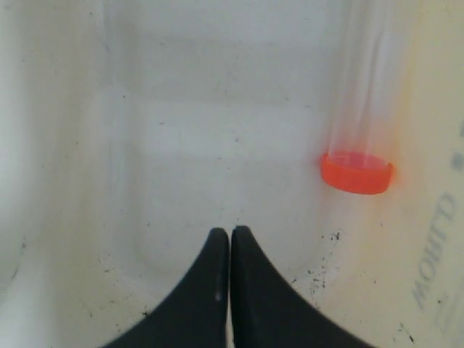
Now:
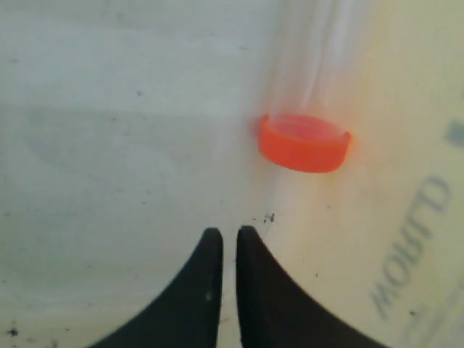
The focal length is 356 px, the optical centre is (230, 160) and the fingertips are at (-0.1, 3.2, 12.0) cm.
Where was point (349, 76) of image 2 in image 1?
[387, 122]
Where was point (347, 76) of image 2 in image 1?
[386, 122]
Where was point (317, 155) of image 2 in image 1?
[366, 180]
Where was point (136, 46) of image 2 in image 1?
[236, 110]
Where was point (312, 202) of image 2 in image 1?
[367, 222]
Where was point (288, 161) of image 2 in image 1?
[344, 185]
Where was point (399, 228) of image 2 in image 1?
[427, 235]
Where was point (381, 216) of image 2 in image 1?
[415, 228]
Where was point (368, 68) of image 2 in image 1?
[402, 116]
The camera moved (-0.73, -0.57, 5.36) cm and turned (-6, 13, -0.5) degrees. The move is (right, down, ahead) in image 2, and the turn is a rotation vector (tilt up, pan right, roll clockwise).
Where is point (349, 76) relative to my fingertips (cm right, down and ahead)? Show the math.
Match in image 1: (387, 122)
Lens distortion: small
With the camera's turn undone = (387, 122) rotated by (6, -13, 0.5) degrees = (300, 89)
Parallax in x = 300 - 349 = -49 px
Pixels from centre = 300 - 230 = 70 px
Depth = (focal length * move right - pixels from centre * move ahead) / parallax = (356 * (-0.73) - 70 * 5.36) / (-49) = (-259.88 - 375.2) / (-49) = -635.08 / (-49) = 13.0 cm
Right of the camera = (x - centre x) * depth / focal length = (349 - 230) * 13.0 / 356 = 4.3 cm
Down from the camera = (y - centre y) * depth / focal length = (76 - 160) * 13.0 / 356 = -3.1 cm
Offset = (right, down, depth) - fingertips = (4.3, -3.1, 13.0) - (-0.1, 3.2, 12.0) = (4.4, -6.3, 1.0) cm
Would the fingertips close on that exact spot? no
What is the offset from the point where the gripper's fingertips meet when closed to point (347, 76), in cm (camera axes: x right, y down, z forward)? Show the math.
Match in image 1: (386, 122)
Lens distortion: small
With the camera's turn undone = (386, 122) rotated by (6, -13, 0.5) degrees = (299, 89)
Parallax in x = 299 - 347 = -48 px
Pixels from centre = 299 - 230 = 69 px
Depth = (focal length * move right - pixels from centre * move ahead) / parallax = (356 * (-0.73) - 69 * 5.36) / (-48) = (-259.88 - 369.84) / (-48) = -629.72 / (-48) = 13.1 cm
Right of the camera = (x - centre x) * depth / focal length = (347 - 230) * 13.1 / 356 = 4.3 cm
Down from the camera = (y - centre y) * depth / focal length = (76 - 160) * 13.1 / 356 = -3.1 cm
Offset = (right, down, depth) - fingertips = (4.3, -3.1, 13.1) - (-0.1, 3.2, 12.0) = (4.4, -6.3, 1.1) cm
Would the fingertips close on that exact spot? no
